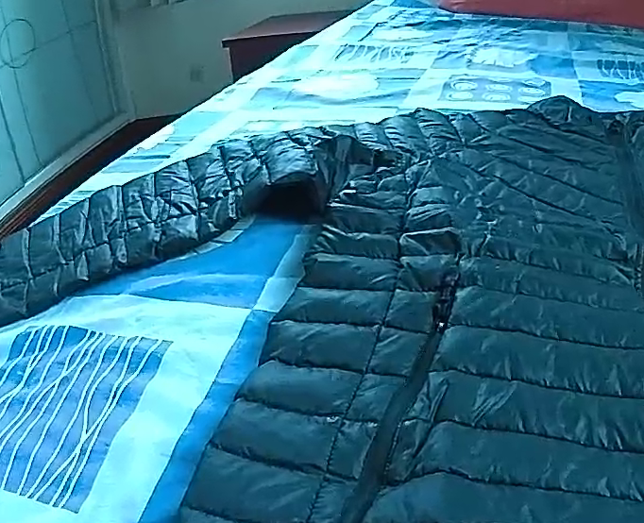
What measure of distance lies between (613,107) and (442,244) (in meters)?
0.514

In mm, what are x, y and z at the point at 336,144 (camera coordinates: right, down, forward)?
(11, -116, 576)

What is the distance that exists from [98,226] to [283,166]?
0.196 m

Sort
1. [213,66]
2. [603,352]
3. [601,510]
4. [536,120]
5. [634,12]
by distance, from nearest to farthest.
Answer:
[601,510] → [603,352] → [536,120] → [634,12] → [213,66]

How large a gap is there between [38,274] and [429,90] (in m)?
0.599

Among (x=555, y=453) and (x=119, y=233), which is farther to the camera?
(x=119, y=233)

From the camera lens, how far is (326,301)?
1.281ft

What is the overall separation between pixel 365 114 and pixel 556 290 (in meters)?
0.492

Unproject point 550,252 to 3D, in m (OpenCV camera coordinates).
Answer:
(0.158, -0.009, 0.382)

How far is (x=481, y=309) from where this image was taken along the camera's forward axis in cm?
34.2

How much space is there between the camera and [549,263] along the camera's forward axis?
37.1cm

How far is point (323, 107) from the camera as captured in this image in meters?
0.825

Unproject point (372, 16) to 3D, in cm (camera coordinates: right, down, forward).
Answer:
(9.4, -65.7, 145.7)

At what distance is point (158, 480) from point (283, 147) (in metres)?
0.358

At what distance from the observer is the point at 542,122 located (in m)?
0.599

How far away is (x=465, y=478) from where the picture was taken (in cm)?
24.2

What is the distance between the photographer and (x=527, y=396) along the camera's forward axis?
0.276 m

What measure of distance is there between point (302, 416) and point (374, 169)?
11.77 inches

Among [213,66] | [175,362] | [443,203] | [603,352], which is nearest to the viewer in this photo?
[603,352]

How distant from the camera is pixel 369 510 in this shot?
0.250m

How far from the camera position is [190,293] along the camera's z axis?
1.522ft

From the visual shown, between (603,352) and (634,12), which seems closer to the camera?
(603,352)

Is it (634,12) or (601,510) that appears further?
(634,12)
